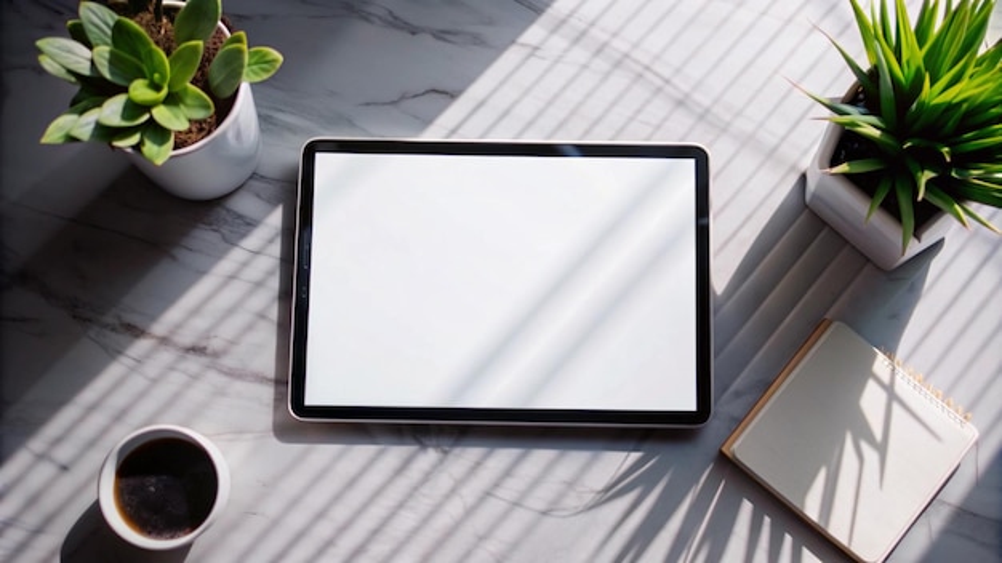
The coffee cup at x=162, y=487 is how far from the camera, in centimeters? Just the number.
82.7
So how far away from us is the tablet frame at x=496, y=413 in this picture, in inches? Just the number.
33.3
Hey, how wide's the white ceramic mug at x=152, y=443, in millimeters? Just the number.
76
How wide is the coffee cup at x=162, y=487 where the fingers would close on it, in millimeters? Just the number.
77
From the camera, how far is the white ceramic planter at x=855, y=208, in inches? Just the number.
32.7
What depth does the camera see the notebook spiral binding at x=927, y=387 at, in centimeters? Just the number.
86.2
